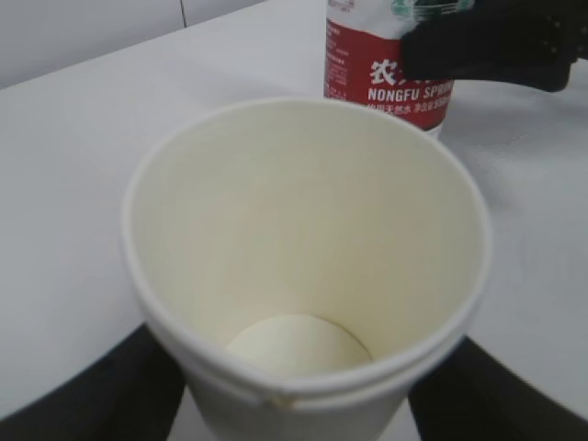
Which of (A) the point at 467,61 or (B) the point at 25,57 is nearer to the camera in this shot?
(A) the point at 467,61

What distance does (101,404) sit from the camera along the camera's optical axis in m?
0.073

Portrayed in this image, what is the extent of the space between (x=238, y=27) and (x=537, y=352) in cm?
39.4

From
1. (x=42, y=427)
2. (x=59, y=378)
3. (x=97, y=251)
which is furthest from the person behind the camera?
(x=97, y=251)

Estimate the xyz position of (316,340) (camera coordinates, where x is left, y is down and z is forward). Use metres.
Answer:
(-0.008, 0.046, 0.155)

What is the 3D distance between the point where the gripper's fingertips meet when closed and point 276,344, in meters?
0.037

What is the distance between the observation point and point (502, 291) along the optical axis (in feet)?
0.658

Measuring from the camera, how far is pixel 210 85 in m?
0.355

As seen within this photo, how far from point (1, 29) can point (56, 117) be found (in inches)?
4.74

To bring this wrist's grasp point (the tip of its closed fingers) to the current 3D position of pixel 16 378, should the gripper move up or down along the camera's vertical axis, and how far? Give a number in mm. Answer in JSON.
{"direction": "down", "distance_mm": 35}

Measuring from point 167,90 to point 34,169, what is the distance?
12.0 cm

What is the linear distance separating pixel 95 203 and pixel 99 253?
42 millimetres

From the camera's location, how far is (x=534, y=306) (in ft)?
0.643

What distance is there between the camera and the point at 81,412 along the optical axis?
2.79 inches

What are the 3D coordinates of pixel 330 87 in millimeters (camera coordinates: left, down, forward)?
(-17, -55, 212)

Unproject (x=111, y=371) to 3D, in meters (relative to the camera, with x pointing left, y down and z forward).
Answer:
(0.034, 0.031, 0.085)

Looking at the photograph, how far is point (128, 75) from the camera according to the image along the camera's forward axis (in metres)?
0.385

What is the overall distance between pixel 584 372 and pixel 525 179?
12.4 cm

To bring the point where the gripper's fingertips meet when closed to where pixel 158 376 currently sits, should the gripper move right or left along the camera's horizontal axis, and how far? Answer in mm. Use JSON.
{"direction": "left", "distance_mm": 30}

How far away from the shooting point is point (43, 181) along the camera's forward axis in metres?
0.273

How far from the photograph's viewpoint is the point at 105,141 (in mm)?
307

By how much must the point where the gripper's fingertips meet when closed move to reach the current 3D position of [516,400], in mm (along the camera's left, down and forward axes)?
(-36, 1, -43)

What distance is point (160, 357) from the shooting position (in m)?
0.095

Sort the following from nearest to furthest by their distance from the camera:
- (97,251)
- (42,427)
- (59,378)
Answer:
(42,427), (59,378), (97,251)

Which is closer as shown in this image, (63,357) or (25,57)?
(63,357)

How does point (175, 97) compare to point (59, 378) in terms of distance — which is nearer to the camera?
point (59, 378)
